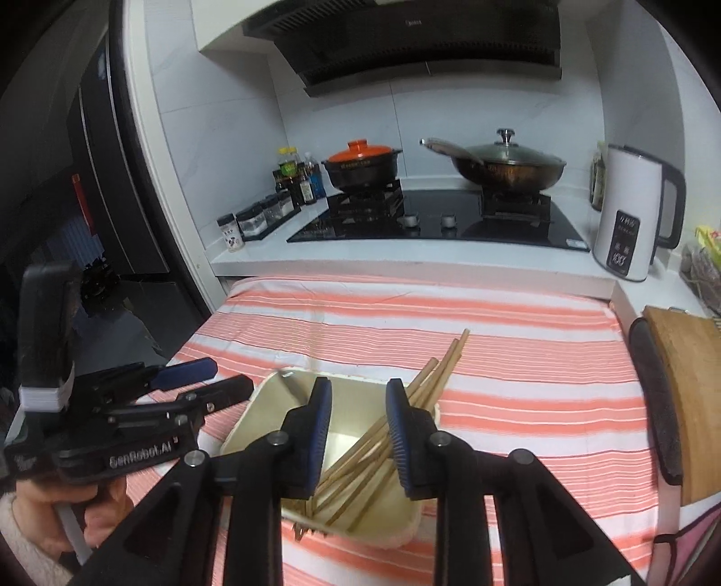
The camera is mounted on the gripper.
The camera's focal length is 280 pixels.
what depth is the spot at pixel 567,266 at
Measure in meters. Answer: 0.413m
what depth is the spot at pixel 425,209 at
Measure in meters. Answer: 0.713m
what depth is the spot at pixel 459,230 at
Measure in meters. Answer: 0.579m
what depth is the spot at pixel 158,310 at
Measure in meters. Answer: 1.081m
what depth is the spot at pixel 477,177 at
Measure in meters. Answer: 0.573m
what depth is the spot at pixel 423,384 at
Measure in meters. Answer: 0.205m
